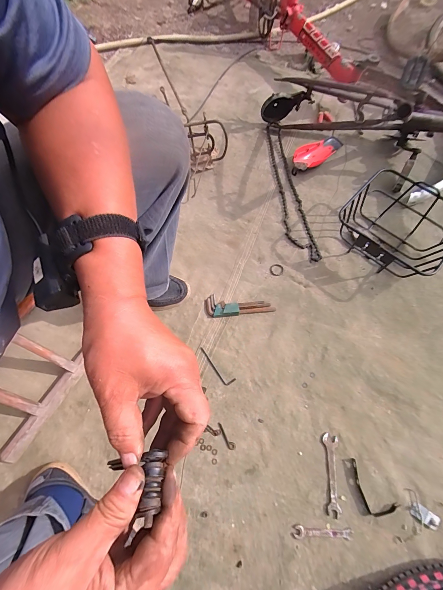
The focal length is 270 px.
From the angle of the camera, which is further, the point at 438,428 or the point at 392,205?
the point at 392,205

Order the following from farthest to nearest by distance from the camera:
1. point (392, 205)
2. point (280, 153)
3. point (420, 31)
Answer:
point (420, 31) → point (280, 153) → point (392, 205)

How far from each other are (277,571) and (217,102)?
53.50 inches

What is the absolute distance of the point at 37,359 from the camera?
66.8 cm

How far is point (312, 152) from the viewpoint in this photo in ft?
2.82

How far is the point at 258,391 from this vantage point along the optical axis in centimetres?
63.6

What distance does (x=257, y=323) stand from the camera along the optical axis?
695 millimetres

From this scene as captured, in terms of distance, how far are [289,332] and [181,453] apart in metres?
0.52

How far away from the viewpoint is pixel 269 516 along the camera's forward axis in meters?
0.55

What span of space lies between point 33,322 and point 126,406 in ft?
2.17

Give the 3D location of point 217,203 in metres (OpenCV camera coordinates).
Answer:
(-0.013, -0.291, 0.844)

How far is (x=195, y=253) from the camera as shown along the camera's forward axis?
0.78m

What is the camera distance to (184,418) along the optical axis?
0.667ft

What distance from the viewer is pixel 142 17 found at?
1.31m

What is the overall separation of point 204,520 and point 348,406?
15.55 inches

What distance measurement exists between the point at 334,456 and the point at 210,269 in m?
0.54

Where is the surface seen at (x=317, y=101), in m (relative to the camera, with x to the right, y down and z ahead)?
(0.317, -0.638, 0.877)

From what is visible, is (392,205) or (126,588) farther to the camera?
(392,205)

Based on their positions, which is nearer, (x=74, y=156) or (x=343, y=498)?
(x=74, y=156)

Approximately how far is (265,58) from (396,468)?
145.3 cm

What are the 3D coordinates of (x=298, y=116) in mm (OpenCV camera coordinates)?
(267, -620, 925)

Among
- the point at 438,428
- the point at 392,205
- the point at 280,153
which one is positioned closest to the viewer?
the point at 438,428

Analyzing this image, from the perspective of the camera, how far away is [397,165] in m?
0.80
